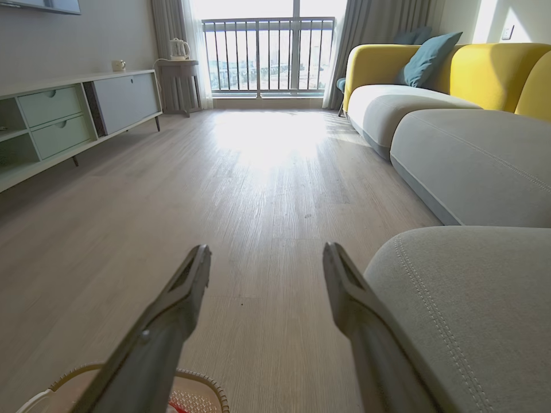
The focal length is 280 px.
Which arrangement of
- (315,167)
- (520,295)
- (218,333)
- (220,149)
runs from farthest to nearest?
(220,149), (315,167), (218,333), (520,295)

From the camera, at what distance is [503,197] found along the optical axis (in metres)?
0.751

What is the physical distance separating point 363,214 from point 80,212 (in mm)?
1250

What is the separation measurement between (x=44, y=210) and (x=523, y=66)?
240.0 centimetres

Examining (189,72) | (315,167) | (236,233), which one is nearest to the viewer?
(236,233)

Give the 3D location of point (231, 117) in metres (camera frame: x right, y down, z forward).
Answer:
(-0.476, -0.953, 3.005)

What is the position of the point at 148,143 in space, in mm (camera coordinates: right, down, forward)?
(-1001, -501, 2195)

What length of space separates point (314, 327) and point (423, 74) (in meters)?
2.055

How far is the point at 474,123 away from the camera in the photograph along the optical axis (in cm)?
108.1

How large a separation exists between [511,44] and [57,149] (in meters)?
2.418

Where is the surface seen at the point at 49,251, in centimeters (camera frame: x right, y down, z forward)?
(-82.8, 16.5, 98.9)

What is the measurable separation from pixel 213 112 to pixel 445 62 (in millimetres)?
2283

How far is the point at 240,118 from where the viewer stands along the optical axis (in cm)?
294.4

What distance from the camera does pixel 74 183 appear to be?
1.519 m

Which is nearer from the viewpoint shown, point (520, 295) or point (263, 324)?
point (520, 295)

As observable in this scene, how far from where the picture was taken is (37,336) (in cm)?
68.3

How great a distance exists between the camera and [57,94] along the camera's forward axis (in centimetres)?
135.8

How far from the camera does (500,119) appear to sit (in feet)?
3.631

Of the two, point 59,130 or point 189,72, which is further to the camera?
point 189,72

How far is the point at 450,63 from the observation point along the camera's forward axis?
1.930 metres

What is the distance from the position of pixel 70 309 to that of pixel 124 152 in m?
1.495

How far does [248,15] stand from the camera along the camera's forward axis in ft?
10.292

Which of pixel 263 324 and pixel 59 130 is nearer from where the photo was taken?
pixel 263 324
